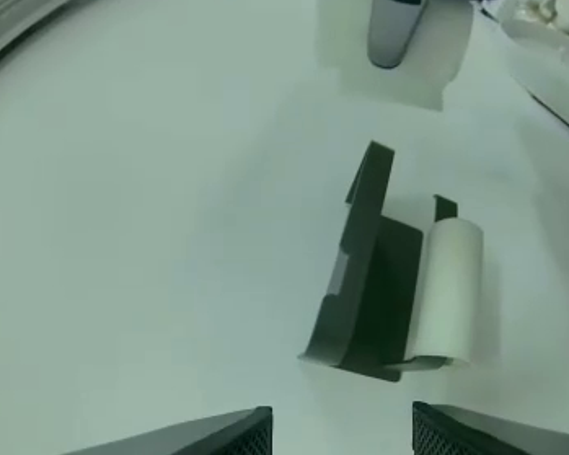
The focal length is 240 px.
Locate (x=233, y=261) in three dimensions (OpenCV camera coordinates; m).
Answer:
(-0.046, 0.030, 0.225)

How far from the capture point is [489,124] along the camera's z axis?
1.085ft

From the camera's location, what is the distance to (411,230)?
0.787ft

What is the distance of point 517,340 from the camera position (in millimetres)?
185

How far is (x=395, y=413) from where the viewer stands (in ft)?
0.525

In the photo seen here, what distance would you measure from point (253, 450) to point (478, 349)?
251mm

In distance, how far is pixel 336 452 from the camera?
0.478 feet

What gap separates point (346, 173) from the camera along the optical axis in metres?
0.281

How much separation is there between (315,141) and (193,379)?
285 millimetres

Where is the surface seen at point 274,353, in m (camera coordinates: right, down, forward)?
(-0.011, 0.103, 0.187)

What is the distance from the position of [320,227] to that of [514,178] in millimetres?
325

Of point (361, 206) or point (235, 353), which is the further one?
point (235, 353)

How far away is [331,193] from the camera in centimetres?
26.7

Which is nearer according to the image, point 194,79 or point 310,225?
point 310,225

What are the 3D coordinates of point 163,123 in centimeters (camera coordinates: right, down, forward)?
(-15.6, -13.7, 31.3)

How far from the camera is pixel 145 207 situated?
252 mm

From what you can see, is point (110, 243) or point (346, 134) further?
point (346, 134)

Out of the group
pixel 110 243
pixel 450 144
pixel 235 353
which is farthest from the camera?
pixel 450 144

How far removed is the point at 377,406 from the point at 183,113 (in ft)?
1.321

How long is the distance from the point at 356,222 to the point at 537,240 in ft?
1.078

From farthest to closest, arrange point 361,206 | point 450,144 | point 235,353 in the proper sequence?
point 450,144, point 235,353, point 361,206

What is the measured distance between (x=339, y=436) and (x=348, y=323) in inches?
4.92

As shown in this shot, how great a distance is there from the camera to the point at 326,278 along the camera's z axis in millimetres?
221
